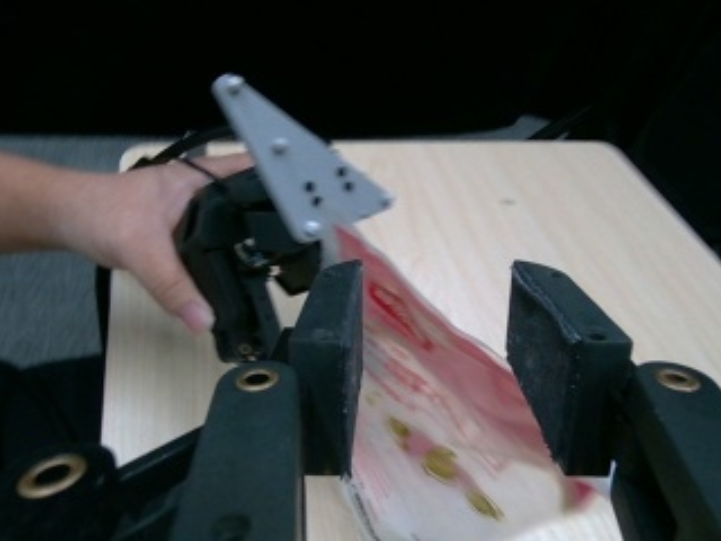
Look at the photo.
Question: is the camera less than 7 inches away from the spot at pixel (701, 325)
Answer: No.

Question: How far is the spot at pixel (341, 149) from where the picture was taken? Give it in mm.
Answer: ~534 millimetres.

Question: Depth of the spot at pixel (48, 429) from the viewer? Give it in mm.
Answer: ~377 millimetres.

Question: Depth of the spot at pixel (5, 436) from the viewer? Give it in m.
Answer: ~0.36 metres.

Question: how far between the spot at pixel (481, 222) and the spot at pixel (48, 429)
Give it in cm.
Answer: ~41 centimetres.

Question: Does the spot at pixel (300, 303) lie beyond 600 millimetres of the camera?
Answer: No.

